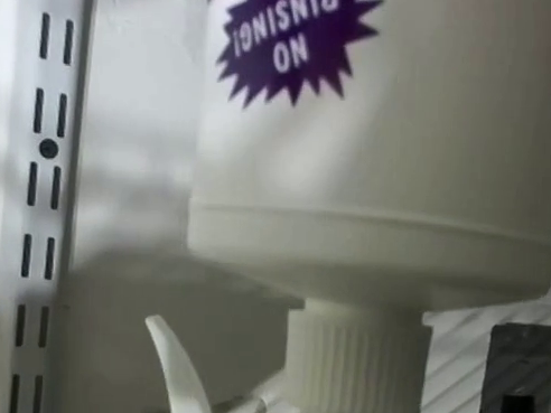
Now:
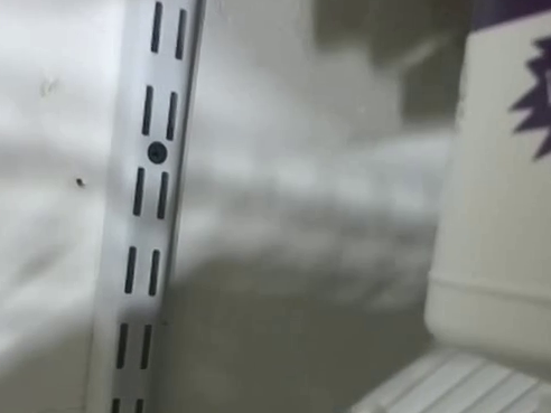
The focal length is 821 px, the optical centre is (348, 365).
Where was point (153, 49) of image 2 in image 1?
[42, 56]
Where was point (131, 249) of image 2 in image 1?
[26, 236]
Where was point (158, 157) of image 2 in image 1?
[49, 152]
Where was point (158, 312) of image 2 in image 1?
[55, 295]
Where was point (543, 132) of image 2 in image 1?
[234, 77]
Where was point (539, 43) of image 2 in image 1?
[229, 10]
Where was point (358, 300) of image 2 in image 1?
[256, 289]
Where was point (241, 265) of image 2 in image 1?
[138, 255]
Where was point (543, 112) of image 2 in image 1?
[233, 62]
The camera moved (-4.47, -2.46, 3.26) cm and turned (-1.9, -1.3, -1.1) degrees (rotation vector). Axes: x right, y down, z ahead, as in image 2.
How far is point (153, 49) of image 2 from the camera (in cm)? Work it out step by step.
In image 1: (42, 56)
Lens distortion: small
With the camera's turn undone = (42, 56) rotated by (1.9, 1.3, 1.1) degrees = (65, 21)
Parallax in x = 65 - 153 = -88 px
Pixels from centre = 65 - 348 = -283 px
Depth = (focal length * move right - pixels from centre * move ahead) / parallax = (821 * (-4.47) - (-283) * 3.26) / (-88) = (-3669.87 - (-922.58)) / (-88) = -2747.29 / (-88) = 31.2 cm
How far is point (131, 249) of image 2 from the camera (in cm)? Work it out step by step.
In image 1: (26, 236)
Lens distortion: small
With the camera's turn undone = (26, 236) rotated by (1.9, 1.3, 1.1) degrees = (48, 203)
Parallax in x = 48 - 131 = -83 px
Pixels from centre = 48 - 348 = -300 px
Depth = (focal length * move right - pixels from centre * move ahead) / parallax = (821 * (-4.47) - (-300) * 3.26) / (-83) = (-3669.87 - (-978)) / (-83) = -2691.87 / (-83) = 32.4 cm
